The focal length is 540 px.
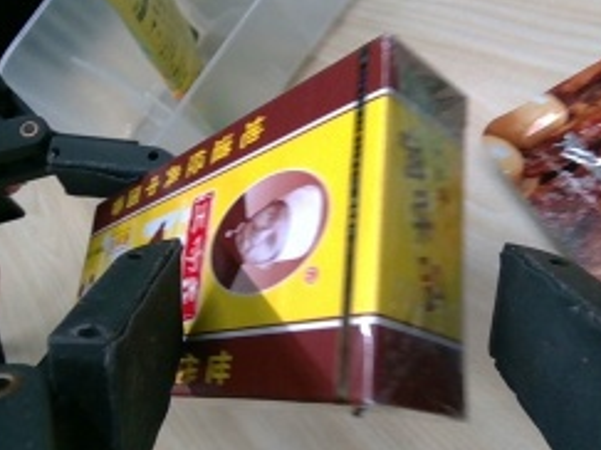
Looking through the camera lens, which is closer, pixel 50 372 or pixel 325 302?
pixel 50 372

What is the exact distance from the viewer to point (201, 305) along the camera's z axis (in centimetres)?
10.6

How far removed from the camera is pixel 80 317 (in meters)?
0.068

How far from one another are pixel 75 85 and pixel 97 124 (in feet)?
0.095

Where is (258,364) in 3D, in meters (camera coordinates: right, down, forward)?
(-0.007, 0.024, 0.093)

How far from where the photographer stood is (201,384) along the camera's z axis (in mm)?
88

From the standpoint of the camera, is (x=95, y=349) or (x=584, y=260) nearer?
(x=95, y=349)

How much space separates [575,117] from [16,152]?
178 millimetres

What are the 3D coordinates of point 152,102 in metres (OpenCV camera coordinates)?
(-0.106, -0.087, 0.382)

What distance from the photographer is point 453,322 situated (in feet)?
0.294

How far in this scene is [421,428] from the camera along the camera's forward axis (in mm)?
170

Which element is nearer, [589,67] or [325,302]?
[325,302]

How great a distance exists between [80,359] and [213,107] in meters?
0.215

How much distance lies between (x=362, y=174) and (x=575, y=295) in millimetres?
36

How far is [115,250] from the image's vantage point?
0.147 metres

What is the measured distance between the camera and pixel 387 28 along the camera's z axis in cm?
27.7

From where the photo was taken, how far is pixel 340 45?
292 millimetres

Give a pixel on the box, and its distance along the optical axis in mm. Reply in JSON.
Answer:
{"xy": [307, 238], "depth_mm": 93}
